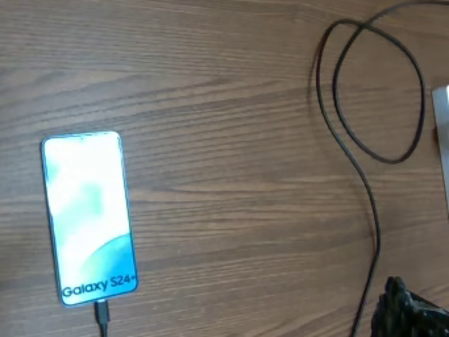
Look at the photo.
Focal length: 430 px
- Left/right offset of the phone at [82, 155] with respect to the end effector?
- left by 9.2 cm
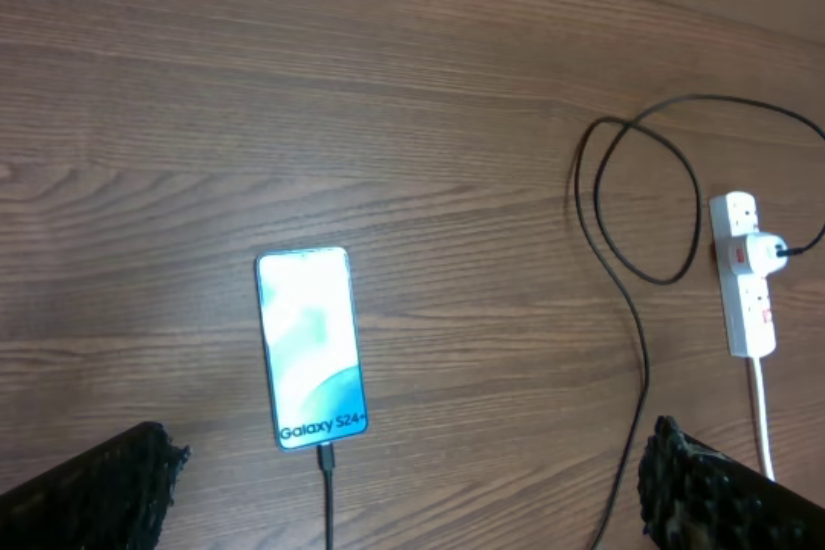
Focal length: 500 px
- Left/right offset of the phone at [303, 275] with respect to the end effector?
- left by 9.2 cm
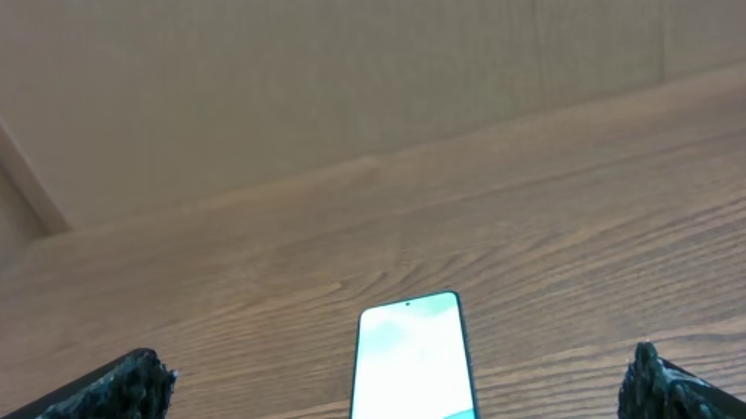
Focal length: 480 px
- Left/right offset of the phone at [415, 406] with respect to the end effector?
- right by 0.9 cm
